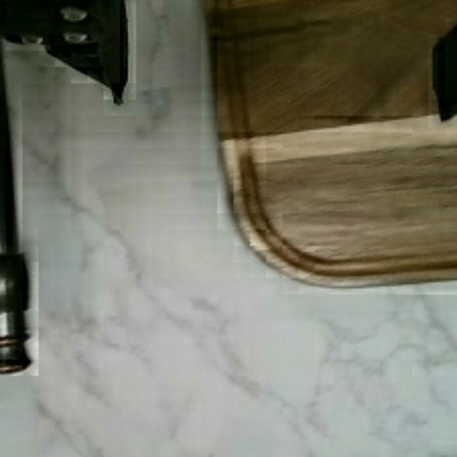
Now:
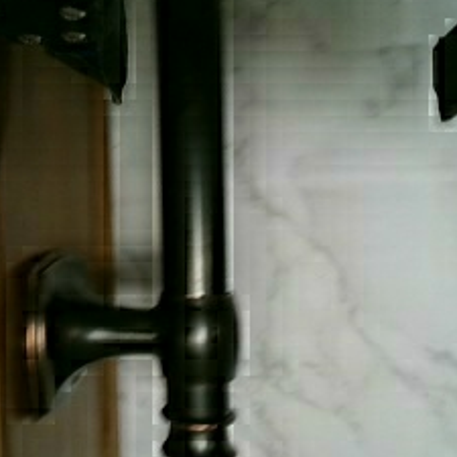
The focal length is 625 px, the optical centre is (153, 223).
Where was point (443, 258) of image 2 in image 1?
[196, 234]
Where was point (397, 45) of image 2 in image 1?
[154, 89]
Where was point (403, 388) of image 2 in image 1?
[176, 330]
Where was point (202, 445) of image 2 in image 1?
[3, 353]
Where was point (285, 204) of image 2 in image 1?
[87, 202]
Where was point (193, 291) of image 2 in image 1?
out of view
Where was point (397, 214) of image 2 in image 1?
[163, 205]
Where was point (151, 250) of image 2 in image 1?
out of view
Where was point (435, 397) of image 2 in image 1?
[198, 334]
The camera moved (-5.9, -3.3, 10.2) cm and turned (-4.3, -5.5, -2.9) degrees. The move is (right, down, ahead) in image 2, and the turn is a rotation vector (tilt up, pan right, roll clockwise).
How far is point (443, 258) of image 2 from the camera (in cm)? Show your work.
Same point in image 1: (196, 234)
Lens distortion: small
With the camera's turn undone = (196, 234) rotated by (4.3, 5.5, 2.9) degrees = (258, 191)
Disparity in x = 258 - 443 = -185 px
Pixels from centre = 258 - 153 = 105 px
Depth = (focal length × move right - pixels from centre × move ahead) / disparity = (625 × (-5.9) - 105 × 10.2) / (-185) = (-3687.5 - 1071) / (-185) = -4758.5 / (-185) = 25.7 cm
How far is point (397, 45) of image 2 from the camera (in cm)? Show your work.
Same point in image 1: (154, 89)
Lens distortion: small
With the camera's turn undone = (154, 89) rotated by (4.3, 5.5, 2.9) degrees = (223, 40)
Disparity in x = 223 - 397 = -174 px
Pixels from centre = 223 - 153 = 70 px
Depth = (focal length × move right - pixels from centre × move ahead) / disparity = (625 × (-5.9) - 70 × 10.2) / (-174) = (-3687.5 - 714) / (-174) = -4401.5 / (-174) = 25.3 cm
